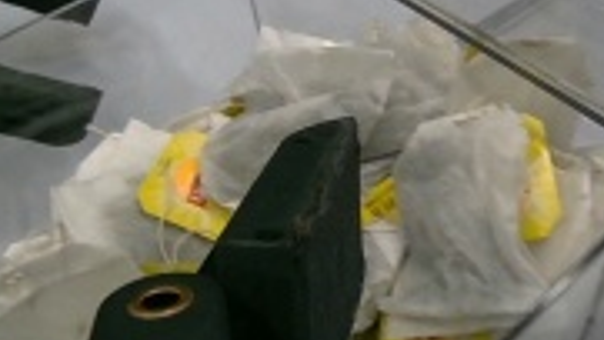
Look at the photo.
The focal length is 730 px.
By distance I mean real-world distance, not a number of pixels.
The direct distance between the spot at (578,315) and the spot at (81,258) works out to 0.099m.
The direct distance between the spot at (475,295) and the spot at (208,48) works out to 0.125m.
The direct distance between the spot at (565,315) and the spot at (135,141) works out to 0.125m.
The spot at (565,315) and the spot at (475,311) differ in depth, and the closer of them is the spot at (565,315).
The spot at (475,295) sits 0.151m from the camera.
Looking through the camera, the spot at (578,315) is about 0.135m away.
